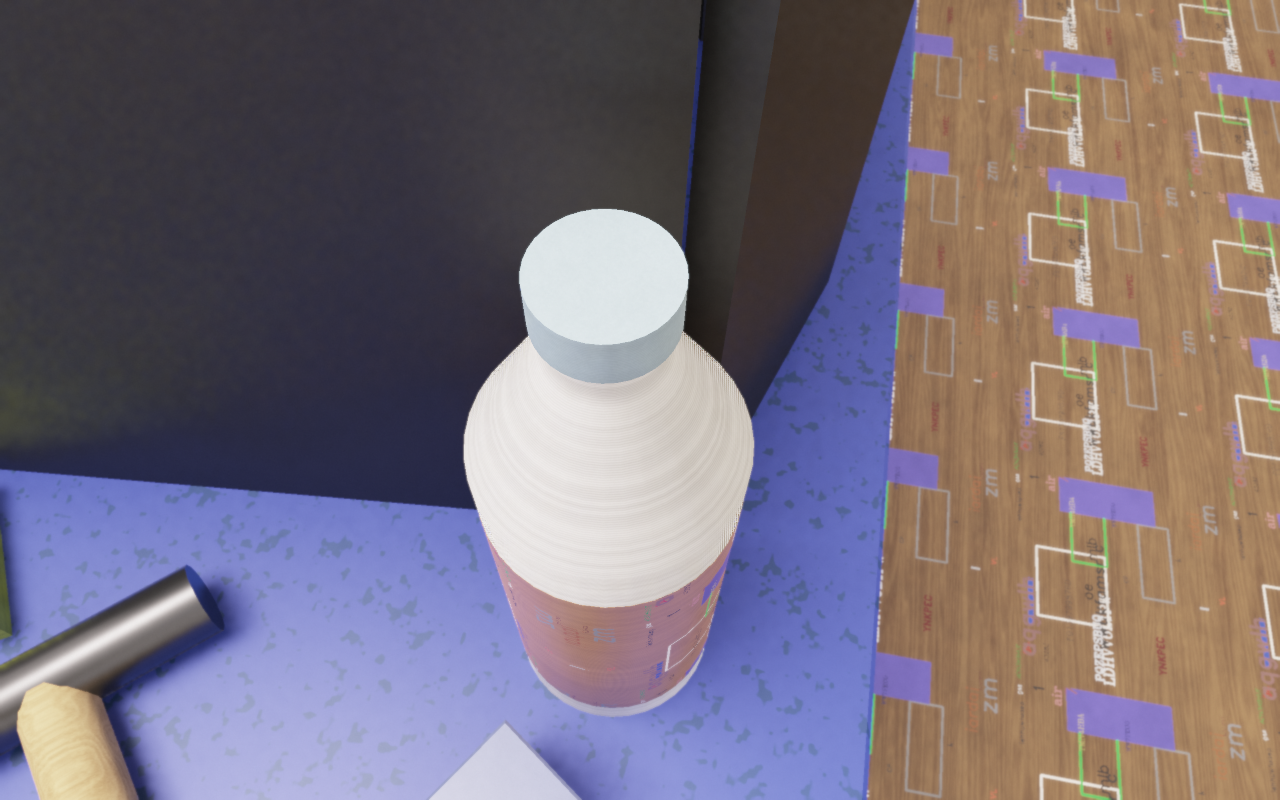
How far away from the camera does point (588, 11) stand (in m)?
0.169

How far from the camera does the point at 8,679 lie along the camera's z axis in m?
0.313

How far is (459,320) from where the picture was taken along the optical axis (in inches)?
10.15

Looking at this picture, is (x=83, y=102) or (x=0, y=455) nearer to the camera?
(x=83, y=102)

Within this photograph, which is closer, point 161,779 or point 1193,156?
point 161,779

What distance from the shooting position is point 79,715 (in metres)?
0.312

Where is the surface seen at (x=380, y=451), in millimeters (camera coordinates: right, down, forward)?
(-91, 18, 334)

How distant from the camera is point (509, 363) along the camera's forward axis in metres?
0.208

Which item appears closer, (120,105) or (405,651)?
(120,105)

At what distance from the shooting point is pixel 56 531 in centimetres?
36.7

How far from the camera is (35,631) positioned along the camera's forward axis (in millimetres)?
347

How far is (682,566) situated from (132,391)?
203mm

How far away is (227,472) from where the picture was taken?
36.2 cm

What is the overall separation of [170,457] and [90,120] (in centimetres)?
18.1

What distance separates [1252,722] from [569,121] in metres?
1.202

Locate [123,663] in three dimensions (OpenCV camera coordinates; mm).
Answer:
(-174, 89, 322)

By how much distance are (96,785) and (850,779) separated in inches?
9.61
